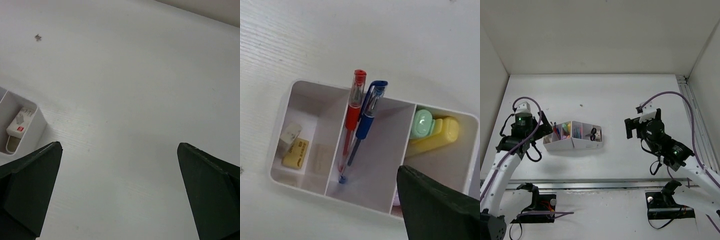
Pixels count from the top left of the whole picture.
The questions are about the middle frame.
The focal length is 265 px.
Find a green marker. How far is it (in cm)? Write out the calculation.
Location: (422, 123)
Endpoints: (419, 138), (426, 109)
Span in the image = √((426 − 419)² + (138 − 109)²) = 30 px
Physical span ≈ 2.4 cm
Distance from the camera = focal length × physical span ÷ span in the image = 265 × 2.4 ÷ 30 = 21.2 cm
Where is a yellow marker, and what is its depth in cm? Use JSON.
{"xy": [440, 135], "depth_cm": 22.0}
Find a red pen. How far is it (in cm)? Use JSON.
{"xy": [351, 118], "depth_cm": 22.8}
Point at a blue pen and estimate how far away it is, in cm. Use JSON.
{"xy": [364, 124], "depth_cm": 23.1}
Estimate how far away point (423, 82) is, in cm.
34.4
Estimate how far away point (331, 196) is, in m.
0.233
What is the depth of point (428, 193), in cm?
10.4
